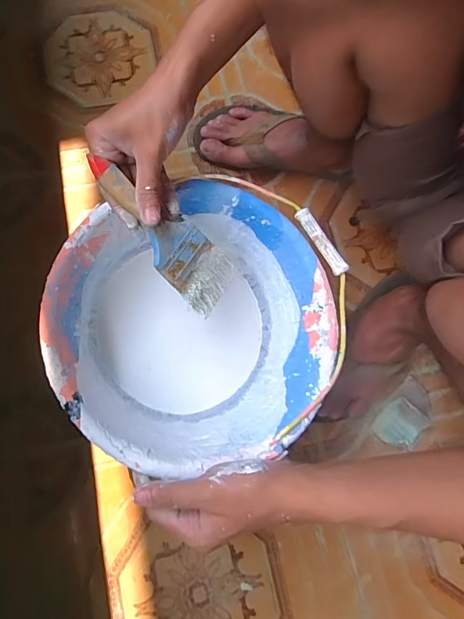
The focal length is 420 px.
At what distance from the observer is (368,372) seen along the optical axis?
618 mm

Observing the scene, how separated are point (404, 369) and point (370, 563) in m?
0.247

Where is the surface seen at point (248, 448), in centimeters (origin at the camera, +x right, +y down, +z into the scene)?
(0.7, 12.0, 42.6)

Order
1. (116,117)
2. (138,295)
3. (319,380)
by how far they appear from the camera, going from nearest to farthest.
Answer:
(116,117) < (319,380) < (138,295)

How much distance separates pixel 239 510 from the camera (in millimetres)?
371

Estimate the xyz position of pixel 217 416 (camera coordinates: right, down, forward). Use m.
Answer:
(-0.026, 0.112, 0.510)

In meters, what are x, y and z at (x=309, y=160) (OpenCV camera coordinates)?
(0.104, -0.222, 0.602)

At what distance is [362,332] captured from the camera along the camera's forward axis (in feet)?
2.022

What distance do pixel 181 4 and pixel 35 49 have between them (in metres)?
0.268

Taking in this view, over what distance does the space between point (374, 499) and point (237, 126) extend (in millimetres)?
506

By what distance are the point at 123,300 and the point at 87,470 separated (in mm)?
246

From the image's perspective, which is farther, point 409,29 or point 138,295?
point 138,295

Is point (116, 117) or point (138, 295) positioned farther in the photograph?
point (138, 295)

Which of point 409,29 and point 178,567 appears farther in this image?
point 178,567

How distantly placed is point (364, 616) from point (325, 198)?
0.549m

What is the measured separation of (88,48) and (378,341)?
0.645m

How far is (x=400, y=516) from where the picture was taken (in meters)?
0.378

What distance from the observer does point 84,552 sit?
0.583 metres

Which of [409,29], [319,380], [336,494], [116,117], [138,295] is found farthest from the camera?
[138,295]

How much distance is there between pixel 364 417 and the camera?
2.123 ft

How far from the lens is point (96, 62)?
2.066ft

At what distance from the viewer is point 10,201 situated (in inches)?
23.24

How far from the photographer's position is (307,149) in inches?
23.35
